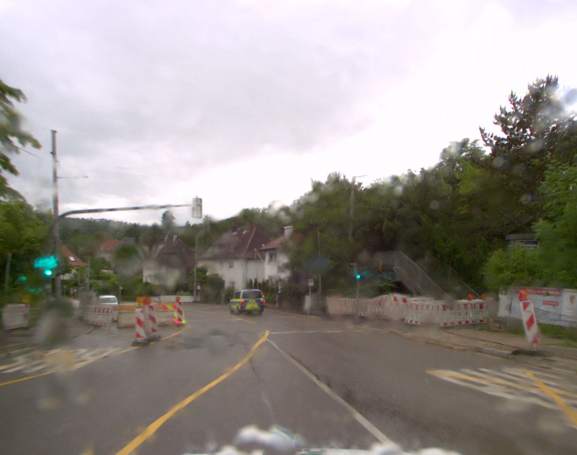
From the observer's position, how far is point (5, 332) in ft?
49.5

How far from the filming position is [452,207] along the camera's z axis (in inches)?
1166

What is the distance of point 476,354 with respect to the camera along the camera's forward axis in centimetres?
993

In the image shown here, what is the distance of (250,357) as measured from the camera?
9865 mm

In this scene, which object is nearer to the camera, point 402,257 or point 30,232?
point 30,232

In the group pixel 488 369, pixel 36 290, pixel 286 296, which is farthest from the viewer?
pixel 286 296

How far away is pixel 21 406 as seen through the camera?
5.27m

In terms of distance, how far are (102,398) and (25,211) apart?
23637 mm

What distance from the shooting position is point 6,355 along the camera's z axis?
10568 mm

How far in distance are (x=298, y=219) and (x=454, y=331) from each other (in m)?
19.1

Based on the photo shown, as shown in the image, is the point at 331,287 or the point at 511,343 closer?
the point at 511,343

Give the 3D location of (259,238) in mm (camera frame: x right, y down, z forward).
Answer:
(-4145, 1773, 57962)

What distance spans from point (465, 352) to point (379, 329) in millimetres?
6640

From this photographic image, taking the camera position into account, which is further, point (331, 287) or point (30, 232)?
point (331, 287)

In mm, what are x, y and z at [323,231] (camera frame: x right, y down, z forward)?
(3120, 469, 35442)

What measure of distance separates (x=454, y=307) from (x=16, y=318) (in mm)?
18743

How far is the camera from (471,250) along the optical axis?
948 inches

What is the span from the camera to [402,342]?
12.7 metres

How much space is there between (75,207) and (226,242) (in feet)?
150

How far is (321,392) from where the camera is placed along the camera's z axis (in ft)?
20.0

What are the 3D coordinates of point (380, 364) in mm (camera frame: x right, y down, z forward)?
(2115, 3068, 8677)

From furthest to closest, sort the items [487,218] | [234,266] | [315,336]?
[234,266], [487,218], [315,336]

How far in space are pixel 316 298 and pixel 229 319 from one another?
819 cm
